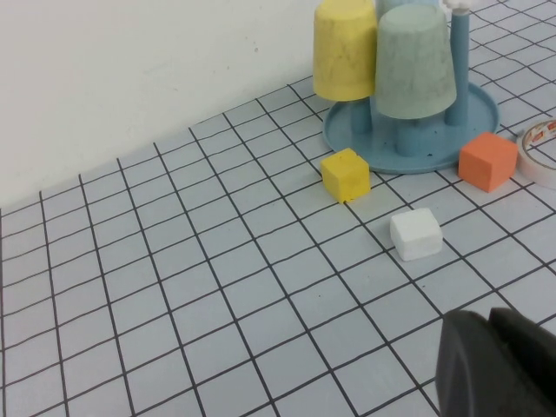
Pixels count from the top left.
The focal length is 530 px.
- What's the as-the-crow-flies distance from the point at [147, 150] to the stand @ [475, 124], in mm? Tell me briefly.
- Close to 392 millimetres.
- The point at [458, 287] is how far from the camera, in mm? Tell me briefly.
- About 428 millimetres from the camera.
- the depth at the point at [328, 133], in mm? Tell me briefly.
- Close to 618 millimetres.
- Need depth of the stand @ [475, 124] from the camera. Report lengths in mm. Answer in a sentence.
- It's roughly 578 millimetres from the lens.
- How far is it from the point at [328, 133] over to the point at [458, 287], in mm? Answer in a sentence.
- I'd say 260 millimetres.
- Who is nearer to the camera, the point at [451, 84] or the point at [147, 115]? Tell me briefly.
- the point at [451, 84]
